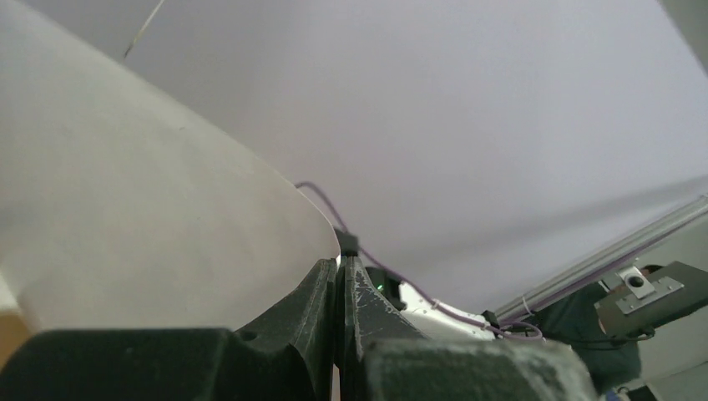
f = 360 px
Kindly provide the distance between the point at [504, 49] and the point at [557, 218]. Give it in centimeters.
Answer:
35.5 cm
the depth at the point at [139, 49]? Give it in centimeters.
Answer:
81.3 cm
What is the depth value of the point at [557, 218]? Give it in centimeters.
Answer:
74.0 cm
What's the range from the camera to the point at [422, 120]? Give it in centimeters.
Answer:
72.9 cm
